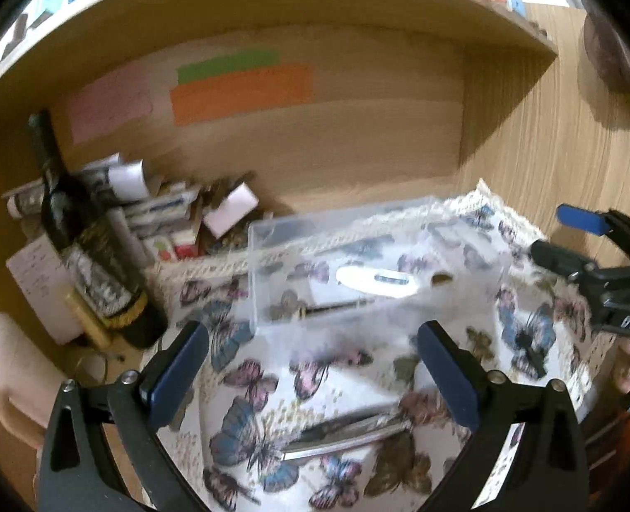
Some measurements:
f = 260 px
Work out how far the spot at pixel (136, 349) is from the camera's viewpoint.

243 millimeters

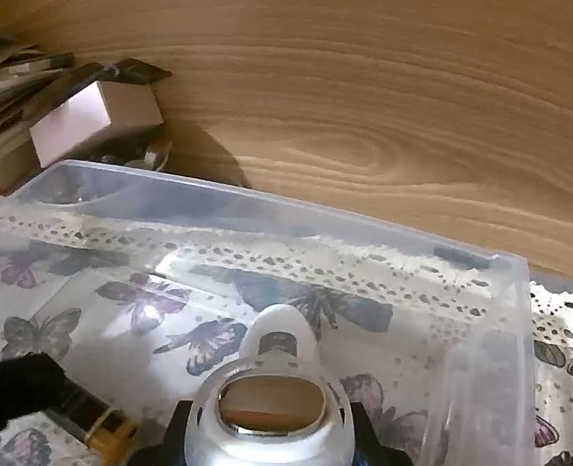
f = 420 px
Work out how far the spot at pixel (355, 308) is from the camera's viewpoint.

234 millimeters

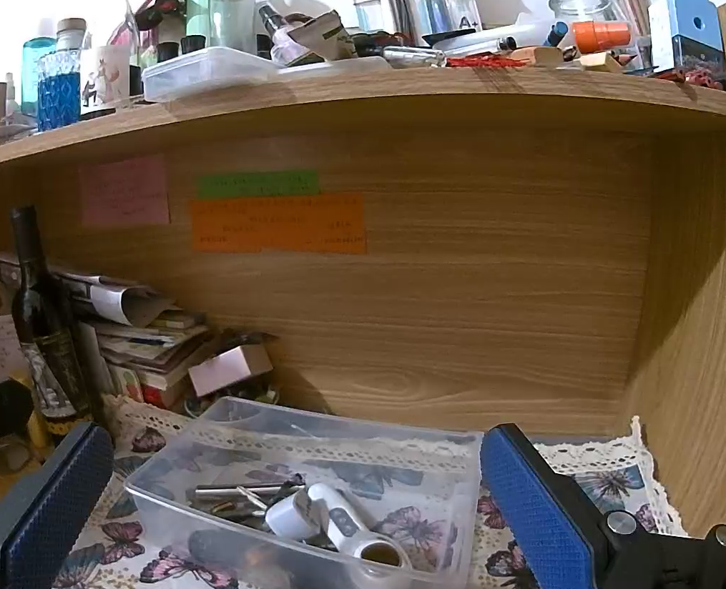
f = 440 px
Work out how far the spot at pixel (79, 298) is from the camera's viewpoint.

395 millimeters

